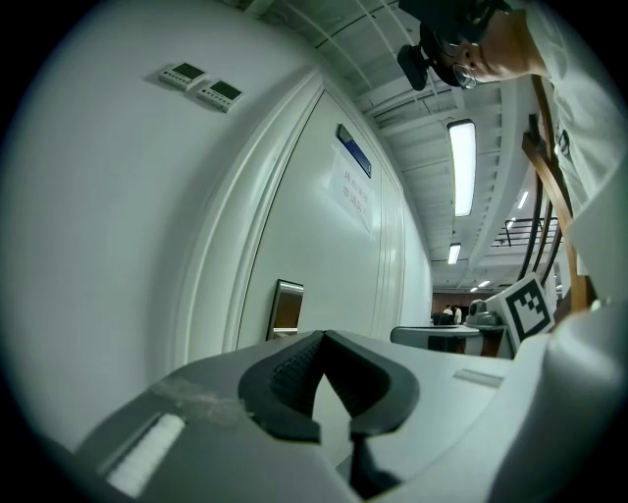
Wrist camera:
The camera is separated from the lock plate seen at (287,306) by 30.7 cm.
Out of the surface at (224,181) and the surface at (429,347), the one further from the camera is the surface at (224,181).
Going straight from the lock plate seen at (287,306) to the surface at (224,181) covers 27.0 cm.
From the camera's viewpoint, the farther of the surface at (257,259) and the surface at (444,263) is the surface at (444,263).
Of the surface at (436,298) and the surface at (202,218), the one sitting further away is the surface at (436,298).
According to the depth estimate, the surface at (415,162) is 118.9 cm from the camera.
